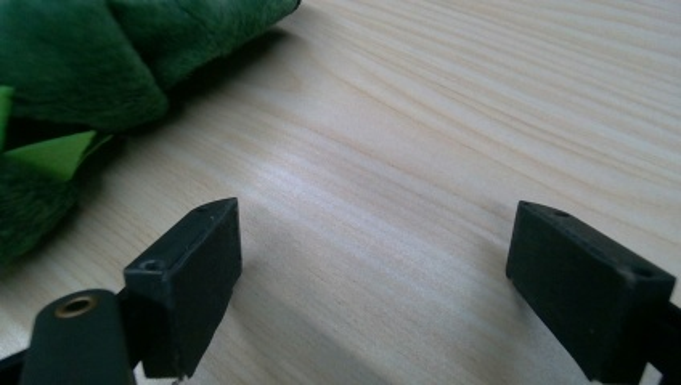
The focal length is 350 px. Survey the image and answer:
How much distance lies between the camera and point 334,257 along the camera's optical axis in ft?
0.346

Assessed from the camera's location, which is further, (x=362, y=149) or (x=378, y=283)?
(x=362, y=149)

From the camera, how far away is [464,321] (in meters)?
0.096

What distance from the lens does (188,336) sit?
0.063 metres

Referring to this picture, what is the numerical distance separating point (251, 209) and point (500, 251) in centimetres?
7.9

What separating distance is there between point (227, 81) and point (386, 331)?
0.112 meters

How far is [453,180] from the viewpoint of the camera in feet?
0.388

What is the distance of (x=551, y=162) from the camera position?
0.121 meters

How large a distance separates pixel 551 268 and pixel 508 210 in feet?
0.138

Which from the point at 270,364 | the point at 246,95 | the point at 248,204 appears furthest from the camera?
the point at 246,95

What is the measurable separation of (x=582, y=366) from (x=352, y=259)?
0.059 meters

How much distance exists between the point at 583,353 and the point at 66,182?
14.2cm

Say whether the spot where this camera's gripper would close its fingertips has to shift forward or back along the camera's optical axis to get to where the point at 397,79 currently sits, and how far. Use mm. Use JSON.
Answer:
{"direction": "forward", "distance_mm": 29}

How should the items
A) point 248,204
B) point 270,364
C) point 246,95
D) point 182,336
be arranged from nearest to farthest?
point 182,336, point 270,364, point 248,204, point 246,95

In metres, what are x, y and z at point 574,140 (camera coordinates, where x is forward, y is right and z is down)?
(0.126, 0.086, -0.019)

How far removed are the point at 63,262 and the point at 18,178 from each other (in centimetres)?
2.8

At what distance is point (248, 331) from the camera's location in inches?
3.75

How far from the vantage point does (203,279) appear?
6.8 centimetres

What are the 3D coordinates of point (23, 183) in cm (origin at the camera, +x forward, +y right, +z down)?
(9.3, -8.5, -0.3)

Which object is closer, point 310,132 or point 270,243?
point 270,243

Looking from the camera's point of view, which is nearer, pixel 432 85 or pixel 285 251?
pixel 285 251

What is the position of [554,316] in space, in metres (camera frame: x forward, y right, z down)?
(0.072, 0.045, 0.026)

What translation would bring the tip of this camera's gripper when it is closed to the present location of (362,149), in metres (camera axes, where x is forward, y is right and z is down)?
(0.012, -0.001, -0.024)

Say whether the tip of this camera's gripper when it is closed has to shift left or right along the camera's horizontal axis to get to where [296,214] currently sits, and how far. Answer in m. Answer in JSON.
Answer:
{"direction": "left", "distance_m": 0.023}

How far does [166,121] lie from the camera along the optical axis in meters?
0.131

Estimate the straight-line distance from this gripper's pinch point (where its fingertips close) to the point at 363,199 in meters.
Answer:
0.007

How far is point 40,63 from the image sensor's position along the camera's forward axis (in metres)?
0.089
